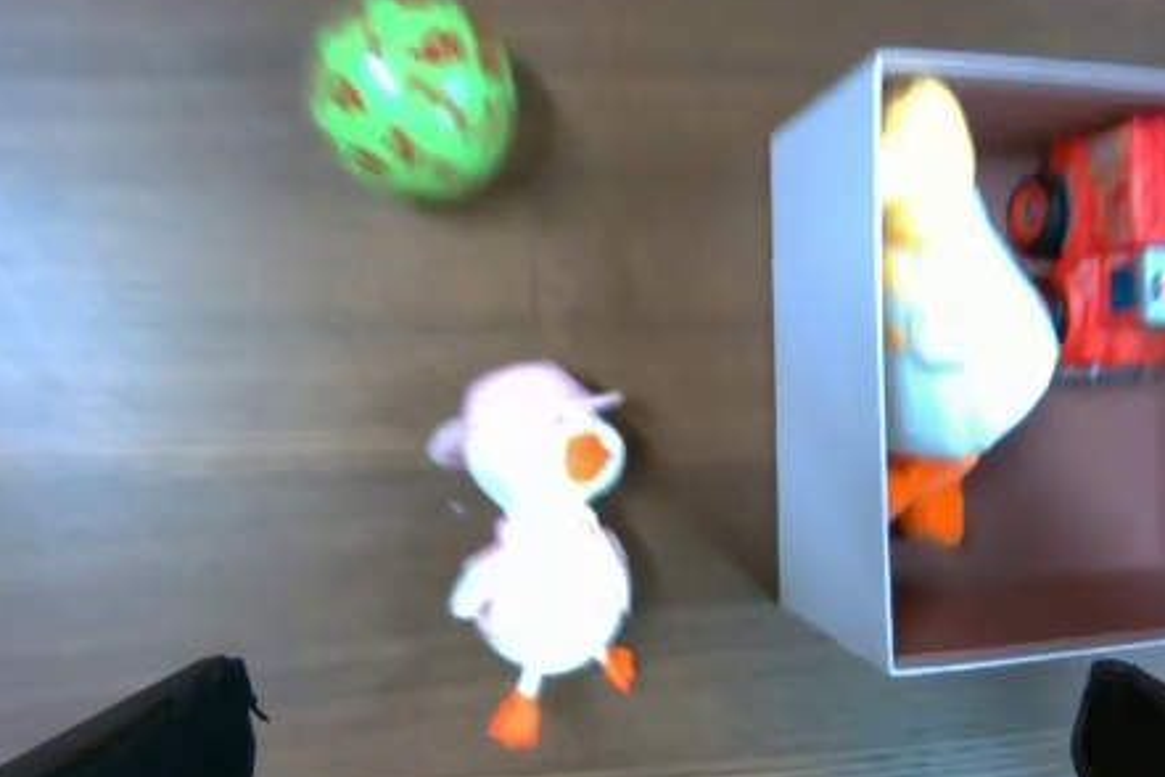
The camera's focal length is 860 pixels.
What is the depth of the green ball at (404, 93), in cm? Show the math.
True size: about 6.3 cm
Endpoints: (310, 93), (516, 93)
Size in the image = 516 - 310 = 206 px
Depth = focal length * true size / size in the image = 860 * 6.3 / 206 = 26.3 cm
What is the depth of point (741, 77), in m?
0.347
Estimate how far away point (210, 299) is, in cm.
30.1
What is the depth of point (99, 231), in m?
0.293
